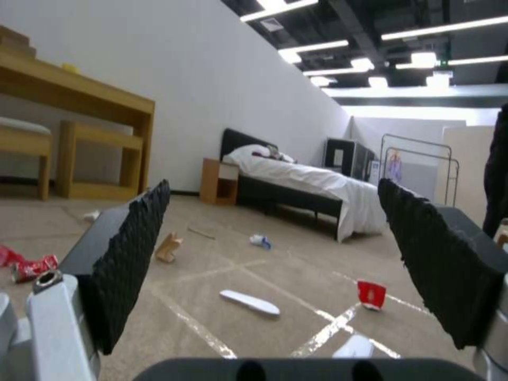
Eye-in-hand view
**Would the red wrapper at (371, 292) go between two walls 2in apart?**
No

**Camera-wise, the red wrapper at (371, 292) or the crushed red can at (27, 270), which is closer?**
The crushed red can

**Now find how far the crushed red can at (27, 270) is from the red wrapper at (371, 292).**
143.8cm

